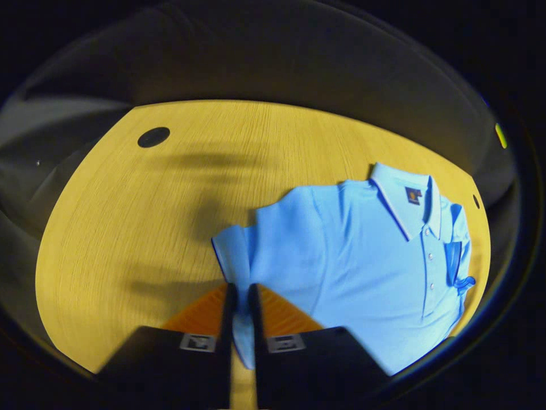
Of the surface at <337, 102> and the surface at <106, 242>, the camera is closer to the surface at <106, 242>.
The camera is separated from the surface at <282, 83> by 0.232 meters.
In camera coordinates, the surface at <359, 139> has a depth of 0.264 meters.
Measured point to point, the surface at <282, 83> and the surface at <239, 114> are 0.096 meters apart.
The 3D distance between the surface at <337, 102> and the surface at <359, 139> comes to 0.084 meters.
Measured from the camera, the surface at <116, 233> is 0.134 meters away.
